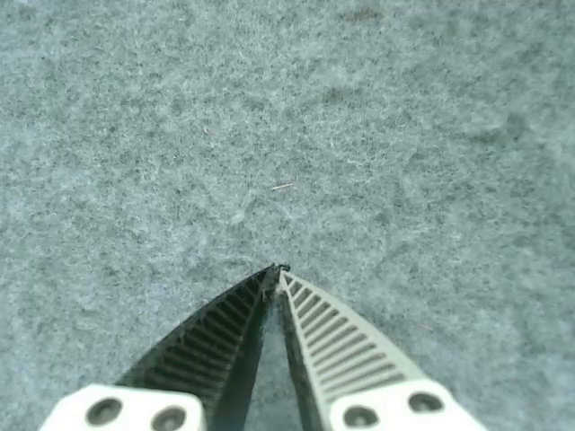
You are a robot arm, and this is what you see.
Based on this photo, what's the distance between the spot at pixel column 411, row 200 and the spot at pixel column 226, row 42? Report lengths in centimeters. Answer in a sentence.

Going straight from the spot at pixel column 411, row 200 to the spot at pixel column 226, row 42 covers 8.9 centimetres.

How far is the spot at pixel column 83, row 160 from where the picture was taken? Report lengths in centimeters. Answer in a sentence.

Measured from the camera, the spot at pixel column 83, row 160 is 15.6 centimetres away.

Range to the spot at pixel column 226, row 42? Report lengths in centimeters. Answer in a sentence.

The depth of the spot at pixel column 226, row 42 is 15.1 centimetres.

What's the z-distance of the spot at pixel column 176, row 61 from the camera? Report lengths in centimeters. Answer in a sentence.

Measured from the camera, the spot at pixel column 176, row 61 is 15.4 centimetres away.

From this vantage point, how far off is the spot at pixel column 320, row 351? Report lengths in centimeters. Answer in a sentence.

In camera coordinates, the spot at pixel column 320, row 351 has a depth of 9.1 centimetres.

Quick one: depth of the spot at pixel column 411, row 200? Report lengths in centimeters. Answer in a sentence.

The spot at pixel column 411, row 200 is at a depth of 13.4 centimetres.

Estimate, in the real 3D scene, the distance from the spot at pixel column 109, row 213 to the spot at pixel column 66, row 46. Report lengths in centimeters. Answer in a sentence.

From the spot at pixel column 109, row 213 to the spot at pixel column 66, row 46 it is 7.1 centimetres.

